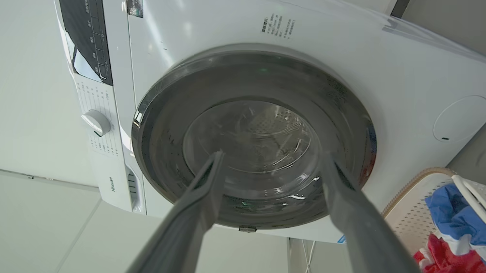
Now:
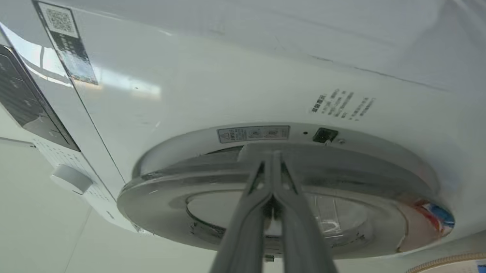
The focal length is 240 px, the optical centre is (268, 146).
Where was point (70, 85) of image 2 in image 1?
[123, 20]
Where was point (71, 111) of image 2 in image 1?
[118, 43]
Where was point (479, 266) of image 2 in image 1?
[429, 197]
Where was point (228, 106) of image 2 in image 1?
[213, 31]
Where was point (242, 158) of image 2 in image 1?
[221, 60]
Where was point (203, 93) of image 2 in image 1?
[198, 22]
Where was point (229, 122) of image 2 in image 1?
[214, 45]
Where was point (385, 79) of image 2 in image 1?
[298, 8]
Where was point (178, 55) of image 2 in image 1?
out of view
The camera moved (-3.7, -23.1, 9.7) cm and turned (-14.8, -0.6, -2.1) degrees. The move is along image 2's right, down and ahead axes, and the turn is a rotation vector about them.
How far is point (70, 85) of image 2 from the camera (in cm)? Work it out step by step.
Match in image 1: (123, 20)
Lens distortion: small
Corrected for the turn = (123, 20) rotated by (14.8, 0.6, 2.1) degrees = (104, -79)
Parallax in y = -79 - 85 = -164 px
Pixels from centre = -79 - 146 = -225 px
Depth = (focal length * move down - pixels from centre * move ahead) / parallax = (240 * (-23.1) - (-225) * 9.7) / (-164) = (-5544 - (-2182.5)) / (-164) = -3361.5 / (-164) = 20.5 cm
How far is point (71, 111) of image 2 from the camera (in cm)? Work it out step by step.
Match in image 1: (118, 43)
Lens distortion: small
Corrected for the turn = (118, 43) rotated by (14.8, 0.6, 2.1) degrees = (102, -47)
Parallax in y = -47 - 111 = -158 px
Pixels from centre = -47 - 146 = -193 px
Depth = (focal length * move down - pixels from centre * move ahead) / parallax = (240 * (-23.1) - (-193) * 9.7) / (-158) = (-5544 - (-1872.1)) / (-158) = -3671.9 / (-158) = 23.2 cm
